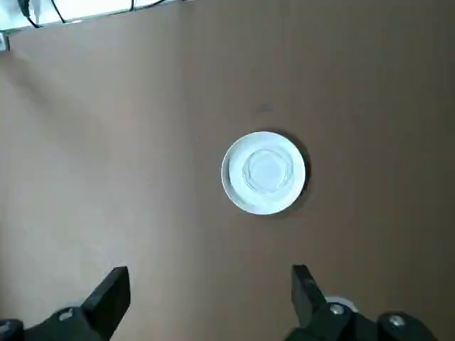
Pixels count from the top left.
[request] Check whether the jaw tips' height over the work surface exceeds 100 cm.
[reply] No
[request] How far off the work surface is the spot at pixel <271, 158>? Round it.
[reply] It's 0 cm up.
